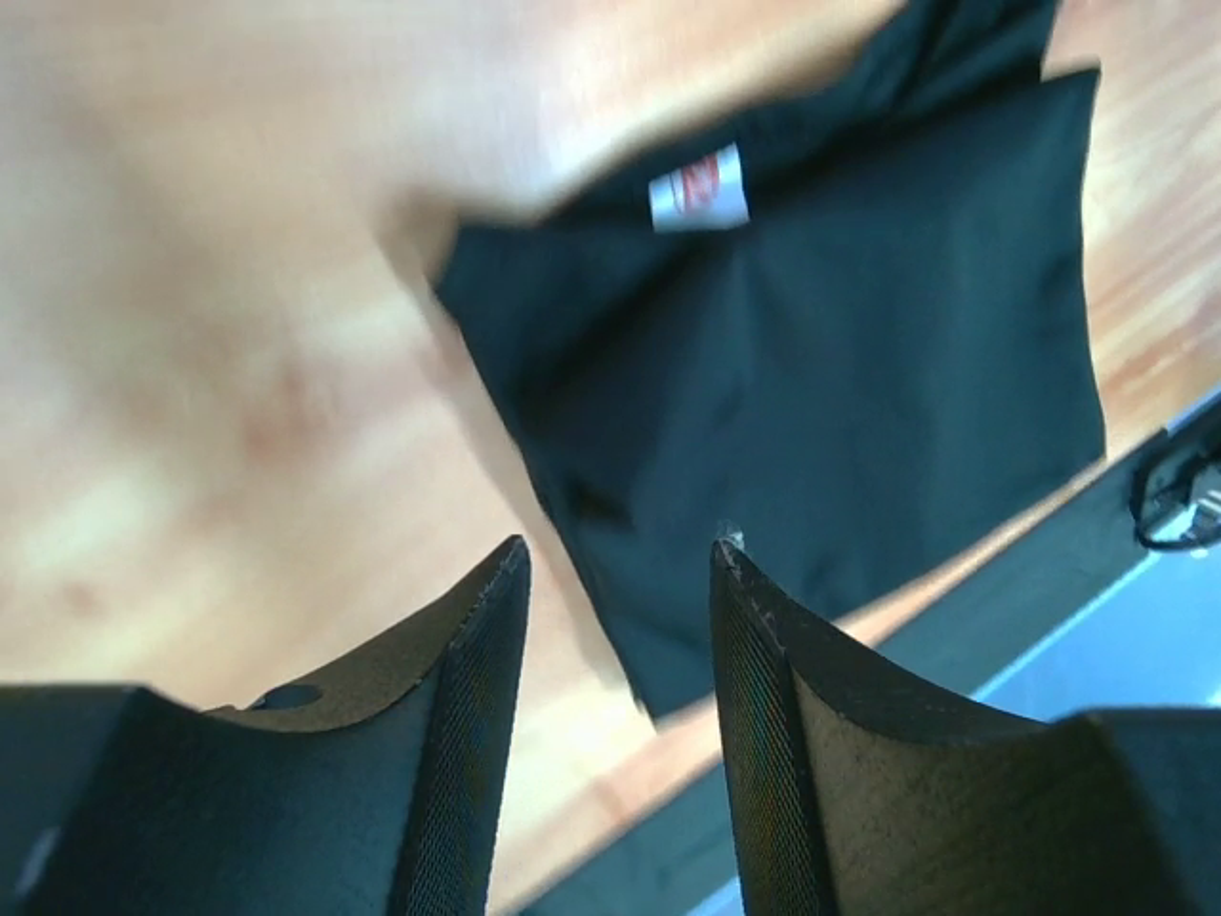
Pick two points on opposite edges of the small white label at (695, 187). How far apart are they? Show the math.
True span ~ 1.9 cm
Edge pixels: (691, 164), (703, 230)
Apparent span = sqrt((703 - 691)**2 + (230 - 164)**2) = 67 px
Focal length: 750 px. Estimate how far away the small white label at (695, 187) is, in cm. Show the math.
Distance = focal length * true span / apparent span = 750 * 1.9 / 67 = 21.3 cm
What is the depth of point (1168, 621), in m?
0.578
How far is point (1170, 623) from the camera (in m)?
0.580
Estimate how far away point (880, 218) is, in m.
0.215
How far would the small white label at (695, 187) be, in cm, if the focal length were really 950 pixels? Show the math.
Distance = focal length * true span / apparent span = 950 * 1.9 / 67 = 26.9 cm
